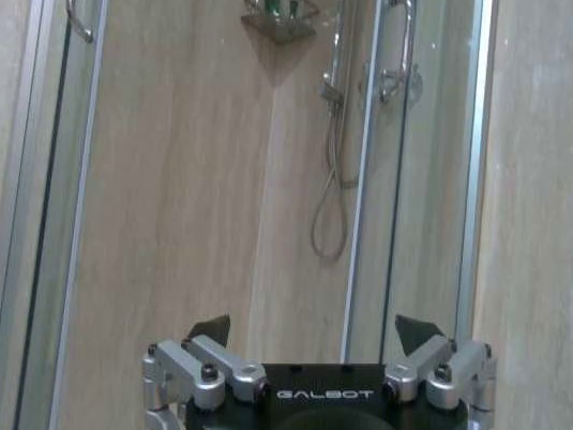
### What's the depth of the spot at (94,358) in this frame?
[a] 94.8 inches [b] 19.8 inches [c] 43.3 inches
c

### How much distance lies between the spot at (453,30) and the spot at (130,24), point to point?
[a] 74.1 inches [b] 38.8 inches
b

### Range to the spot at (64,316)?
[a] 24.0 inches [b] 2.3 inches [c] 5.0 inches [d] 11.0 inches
a

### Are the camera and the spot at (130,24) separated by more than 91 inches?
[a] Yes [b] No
b

